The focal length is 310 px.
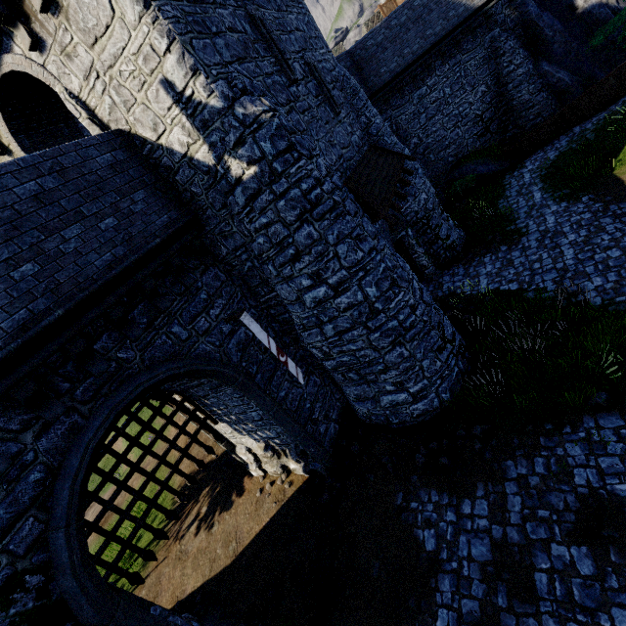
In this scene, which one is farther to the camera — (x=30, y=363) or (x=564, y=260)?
(x=564, y=260)

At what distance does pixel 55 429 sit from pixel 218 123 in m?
6.82

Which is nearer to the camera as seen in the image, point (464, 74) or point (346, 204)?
point (346, 204)

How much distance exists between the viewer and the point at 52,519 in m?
5.07

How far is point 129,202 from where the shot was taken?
23.9 ft

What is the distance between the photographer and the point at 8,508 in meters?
4.82

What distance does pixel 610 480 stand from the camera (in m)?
6.03

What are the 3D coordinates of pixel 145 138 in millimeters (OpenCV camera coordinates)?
(-4105, -4273, 7660)

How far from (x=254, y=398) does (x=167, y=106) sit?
7438 millimetres

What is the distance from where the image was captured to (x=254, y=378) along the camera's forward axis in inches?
361

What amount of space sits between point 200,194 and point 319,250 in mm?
3518

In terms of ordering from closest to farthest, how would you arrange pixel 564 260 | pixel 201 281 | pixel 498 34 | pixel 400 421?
1. pixel 201 281
2. pixel 400 421
3. pixel 564 260
4. pixel 498 34

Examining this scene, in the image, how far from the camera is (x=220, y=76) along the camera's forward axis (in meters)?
6.70

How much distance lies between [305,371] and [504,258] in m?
9.31

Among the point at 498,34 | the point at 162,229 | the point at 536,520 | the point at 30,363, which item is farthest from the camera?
the point at 498,34

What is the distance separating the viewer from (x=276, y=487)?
11.6 meters

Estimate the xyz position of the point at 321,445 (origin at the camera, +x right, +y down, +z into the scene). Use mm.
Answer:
(272, 4330, 10227)

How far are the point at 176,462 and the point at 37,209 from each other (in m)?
7.59

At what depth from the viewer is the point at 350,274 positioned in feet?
26.3

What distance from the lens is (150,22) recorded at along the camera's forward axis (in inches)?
239

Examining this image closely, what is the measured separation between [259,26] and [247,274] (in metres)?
6.76

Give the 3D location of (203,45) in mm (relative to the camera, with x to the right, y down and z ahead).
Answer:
(-2291, -5619, 6574)
